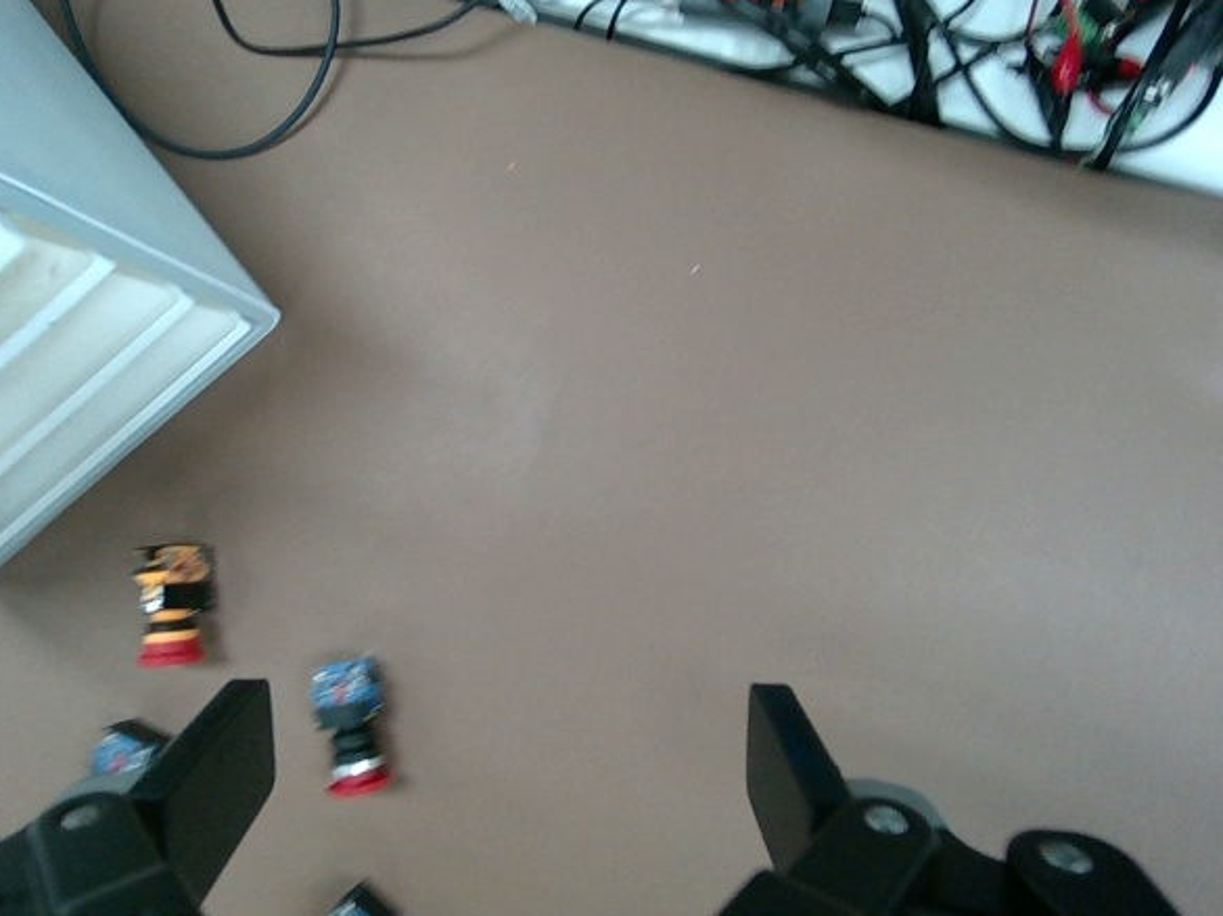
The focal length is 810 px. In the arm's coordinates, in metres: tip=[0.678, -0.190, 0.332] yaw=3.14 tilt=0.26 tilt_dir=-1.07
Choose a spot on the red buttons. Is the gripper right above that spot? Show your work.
Red buttons: pixel (352, 718)
Where the gripper would land: (616, 597)
Offset right in the picture ≈ -0.160 m
Offset up in the picture ≈ -0.068 m
Picture right, in the arm's axes = (cos(yaw), sin(yaw)) = (cos(3.14), sin(3.14)) = (-1.000, 0.002)
Picture up, in the arm's axes = (-sin(yaw), cos(yaw)) = (-0.002, -1.000)
Move = offset right · picture right + offset up · picture up = -0.160 · (-1.000, 0.002) + (-0.068) · (-0.002, -1.000) = (0.160, 0.068) m
Goal = tip + move = (0.678, -0.190) + (0.160, 0.068) = (0.838, -0.122) m
Length of the move = √(0.160² + 0.068²) = 0.174 m
Lined up (within 0.02 m)? 0.174 ≥ 0.02, so no
